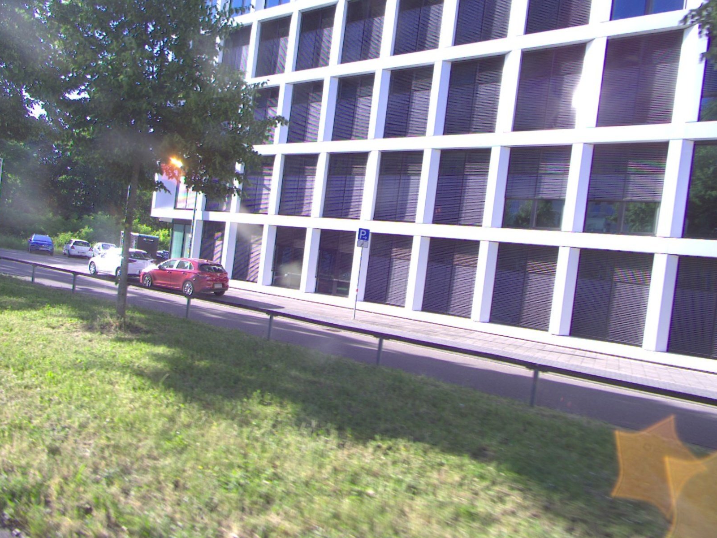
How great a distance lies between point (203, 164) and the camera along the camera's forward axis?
24.7 ft

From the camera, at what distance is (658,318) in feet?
45.6

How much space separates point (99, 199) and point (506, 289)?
78741 mm

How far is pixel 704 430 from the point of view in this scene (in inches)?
274

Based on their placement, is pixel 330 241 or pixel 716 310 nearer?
pixel 716 310

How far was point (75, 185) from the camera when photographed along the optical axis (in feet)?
250

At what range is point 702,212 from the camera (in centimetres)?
2148

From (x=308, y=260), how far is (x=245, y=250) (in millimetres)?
4299

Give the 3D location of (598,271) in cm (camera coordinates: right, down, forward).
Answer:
(802, 9, 1505)

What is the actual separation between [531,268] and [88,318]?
45.0 feet

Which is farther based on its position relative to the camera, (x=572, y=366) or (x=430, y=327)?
(x=430, y=327)

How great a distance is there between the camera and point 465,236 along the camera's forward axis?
17.0 metres

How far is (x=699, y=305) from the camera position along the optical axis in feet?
44.7

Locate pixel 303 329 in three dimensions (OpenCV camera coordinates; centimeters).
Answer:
(-163, 172, 1286)

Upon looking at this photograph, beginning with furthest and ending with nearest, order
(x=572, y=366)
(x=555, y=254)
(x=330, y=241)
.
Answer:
1. (x=330, y=241)
2. (x=555, y=254)
3. (x=572, y=366)

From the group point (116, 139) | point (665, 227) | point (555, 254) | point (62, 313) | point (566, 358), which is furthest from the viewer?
point (555, 254)

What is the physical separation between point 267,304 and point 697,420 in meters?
14.2

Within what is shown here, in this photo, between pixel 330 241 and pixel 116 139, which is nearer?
pixel 116 139

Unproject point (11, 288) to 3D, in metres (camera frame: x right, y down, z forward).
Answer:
(-9.52, 0.50, 11.81)

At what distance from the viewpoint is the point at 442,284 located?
57.8 ft

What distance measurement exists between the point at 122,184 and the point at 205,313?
6.36 meters

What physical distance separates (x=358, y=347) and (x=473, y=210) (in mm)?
8741

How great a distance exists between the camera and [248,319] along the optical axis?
531 inches
